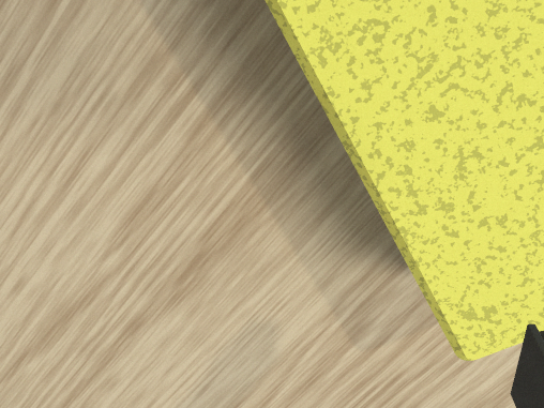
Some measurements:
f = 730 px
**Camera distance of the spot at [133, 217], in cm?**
17.7

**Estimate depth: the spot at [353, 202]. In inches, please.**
6.9

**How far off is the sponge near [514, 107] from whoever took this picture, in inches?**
5.1

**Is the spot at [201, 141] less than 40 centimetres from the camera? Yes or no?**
Yes.

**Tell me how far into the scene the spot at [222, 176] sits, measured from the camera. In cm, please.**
17.1

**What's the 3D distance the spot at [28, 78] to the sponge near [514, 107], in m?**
0.102

